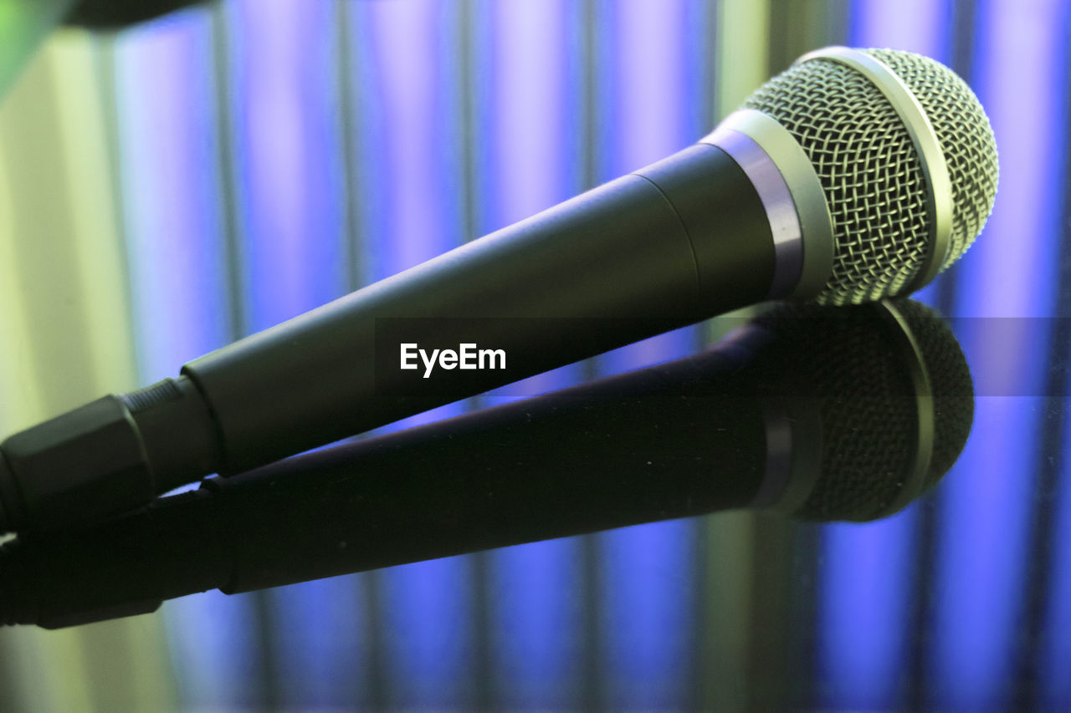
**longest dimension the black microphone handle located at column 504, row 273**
11.4 centimetres.

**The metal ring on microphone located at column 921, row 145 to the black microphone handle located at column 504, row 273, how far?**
9.0 centimetres.

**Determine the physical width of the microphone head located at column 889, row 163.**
5.1 centimetres.

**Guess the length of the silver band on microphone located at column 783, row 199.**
4.0 centimetres.

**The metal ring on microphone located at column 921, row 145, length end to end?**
4.7 centimetres.

